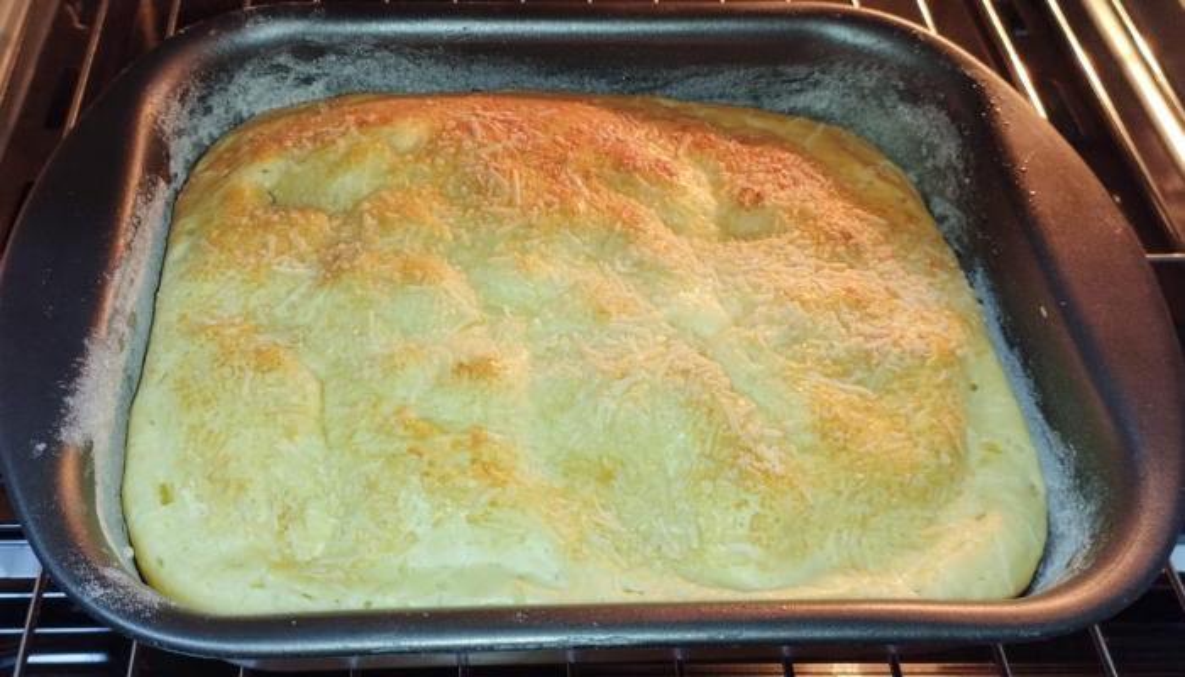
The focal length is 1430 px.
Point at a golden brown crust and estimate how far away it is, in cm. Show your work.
Position in the image: (564, 364)
Edge pixels: (151, 344), (1011, 398)
Apparent size = sqrt((1011 - 151)^2 + (398 - 344)^2) = 862 px
Physical size ≈ 29.0 cm
Depth = focal length * physical size / apparent size = 1430 * 29.0 / 862 = 48.1 cm
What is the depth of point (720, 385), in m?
0.479
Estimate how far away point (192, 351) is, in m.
0.484
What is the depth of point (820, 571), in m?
0.457
